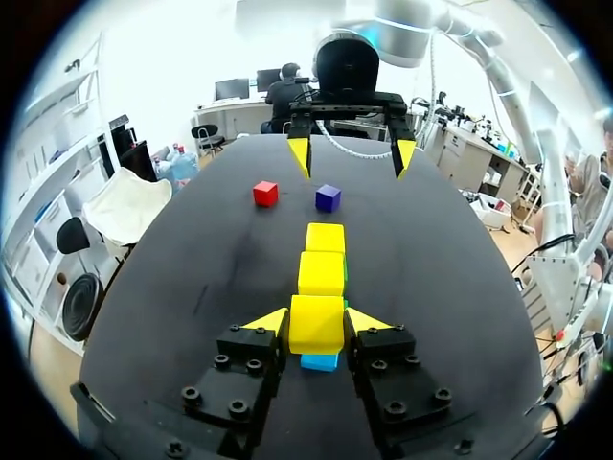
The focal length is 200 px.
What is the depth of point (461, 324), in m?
0.186
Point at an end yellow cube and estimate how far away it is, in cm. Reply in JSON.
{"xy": [324, 237], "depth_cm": 16.0}
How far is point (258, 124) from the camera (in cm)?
281.1
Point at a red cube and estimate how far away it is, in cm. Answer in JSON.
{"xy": [266, 191], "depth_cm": 31.6}
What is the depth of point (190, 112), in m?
1.930
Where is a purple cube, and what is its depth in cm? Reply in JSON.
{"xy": [329, 195], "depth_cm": 31.1}
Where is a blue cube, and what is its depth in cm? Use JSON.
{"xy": [324, 363], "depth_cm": 14.0}
